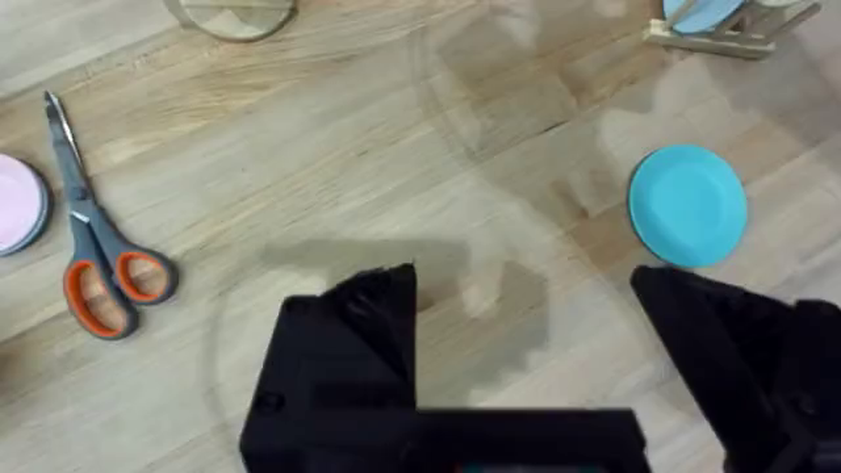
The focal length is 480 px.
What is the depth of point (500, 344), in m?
0.414
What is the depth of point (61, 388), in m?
0.373
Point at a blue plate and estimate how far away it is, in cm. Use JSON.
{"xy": [687, 199], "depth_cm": 44.4}
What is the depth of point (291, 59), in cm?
42.5
